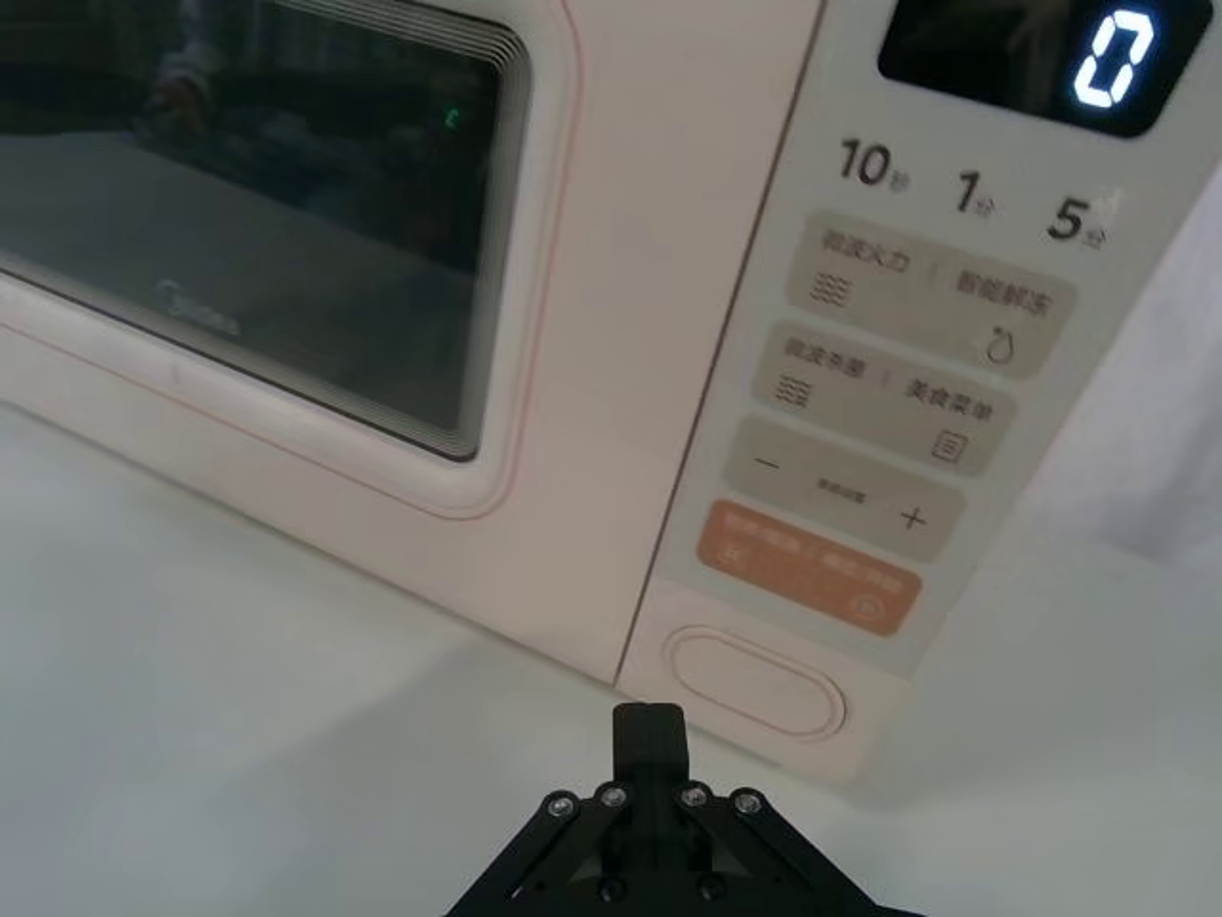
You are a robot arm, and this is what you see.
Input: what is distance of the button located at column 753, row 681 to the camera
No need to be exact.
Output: Roughly 9 in.
